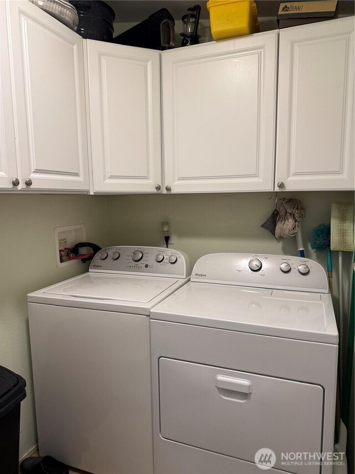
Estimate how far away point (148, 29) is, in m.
1.65
